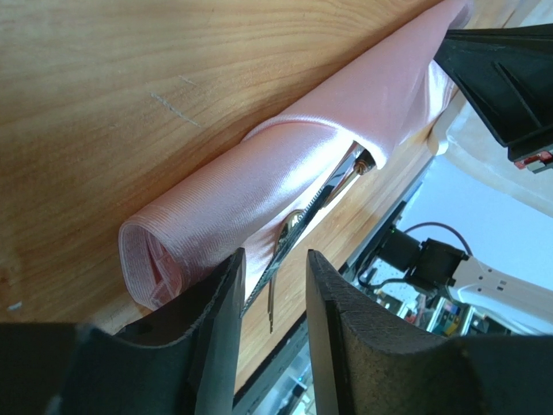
**How far to the left or right of where the gripper is pointing is the utensils at (309,212)? Use a full sentence.**
The sideways correction needed to align the end effector with the utensils at (309,212) is 0.015 m to the right.

**Give the horizontal offset in the image from the fingertips to the oblong case at (266,186). Use a full sentence.**
For the fingers to line up with the oblong case at (266,186), the hand should shift 0.002 m to the left.

**Along the tool's pointing axis, how far past the tip is the utensils at (309,212)? Use a full sentence.**
In the gripper's forward direction, the gap from the tips to the utensils at (309,212) measures 0.024 m.

